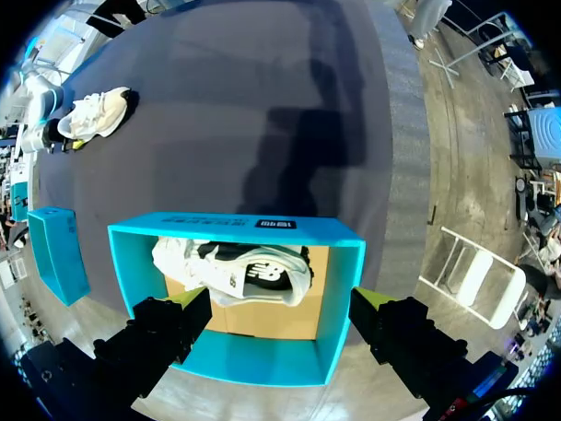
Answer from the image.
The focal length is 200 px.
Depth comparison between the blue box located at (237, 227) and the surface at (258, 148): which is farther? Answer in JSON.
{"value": "surface at (258, 148)"}
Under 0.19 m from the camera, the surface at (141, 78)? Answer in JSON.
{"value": false}
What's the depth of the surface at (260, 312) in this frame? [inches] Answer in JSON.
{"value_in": 14.7}
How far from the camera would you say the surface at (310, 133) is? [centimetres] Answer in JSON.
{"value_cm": 32.5}
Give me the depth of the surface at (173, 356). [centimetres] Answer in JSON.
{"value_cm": 5.6}
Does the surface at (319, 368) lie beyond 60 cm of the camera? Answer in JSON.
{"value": false}
